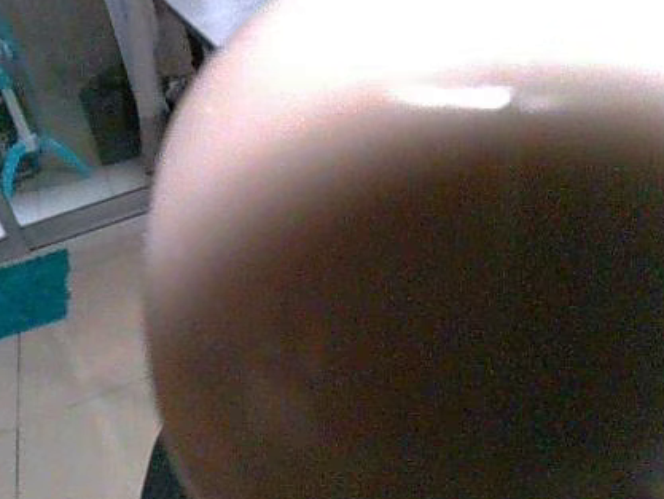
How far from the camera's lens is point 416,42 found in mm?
90

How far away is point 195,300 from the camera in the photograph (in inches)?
2.74

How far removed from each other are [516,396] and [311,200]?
0.120 ft

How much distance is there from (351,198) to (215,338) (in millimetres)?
24

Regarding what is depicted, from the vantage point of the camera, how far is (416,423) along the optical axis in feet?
0.27

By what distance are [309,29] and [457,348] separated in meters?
0.05

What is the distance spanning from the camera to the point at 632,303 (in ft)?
0.28

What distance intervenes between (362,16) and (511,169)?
33 millimetres

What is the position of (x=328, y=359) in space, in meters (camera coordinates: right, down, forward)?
(0.000, 0.011, 0.066)

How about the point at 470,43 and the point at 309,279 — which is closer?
the point at 309,279

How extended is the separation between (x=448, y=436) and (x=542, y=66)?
4.9 centimetres

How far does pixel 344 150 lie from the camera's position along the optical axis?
7.9 centimetres

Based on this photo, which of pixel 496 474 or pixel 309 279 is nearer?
pixel 309 279

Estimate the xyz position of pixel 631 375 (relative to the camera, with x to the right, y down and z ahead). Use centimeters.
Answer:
(3.8, 1.6, 8.6)

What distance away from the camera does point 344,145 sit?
80 millimetres

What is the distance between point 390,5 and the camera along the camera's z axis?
9.7cm

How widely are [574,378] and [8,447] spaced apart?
1.25m

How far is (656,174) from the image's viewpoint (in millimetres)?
84

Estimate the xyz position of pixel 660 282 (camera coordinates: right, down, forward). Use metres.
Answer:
(0.041, 0.004, 0.085)

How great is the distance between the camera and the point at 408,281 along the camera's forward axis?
76mm

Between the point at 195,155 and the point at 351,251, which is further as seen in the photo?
the point at 195,155
